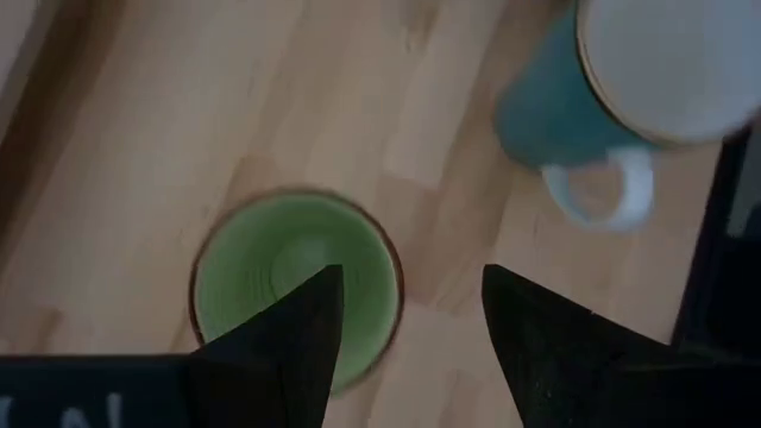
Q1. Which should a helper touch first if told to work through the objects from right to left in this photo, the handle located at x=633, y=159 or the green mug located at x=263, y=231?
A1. The handle.

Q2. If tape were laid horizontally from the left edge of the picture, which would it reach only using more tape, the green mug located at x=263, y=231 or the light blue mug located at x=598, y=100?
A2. The light blue mug.

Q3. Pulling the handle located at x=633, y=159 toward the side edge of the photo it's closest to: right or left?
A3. Right.

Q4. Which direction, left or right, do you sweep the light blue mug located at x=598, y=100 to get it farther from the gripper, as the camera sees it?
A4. Right.

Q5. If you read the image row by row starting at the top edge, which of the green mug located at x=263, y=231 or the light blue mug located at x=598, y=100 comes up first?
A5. The light blue mug.

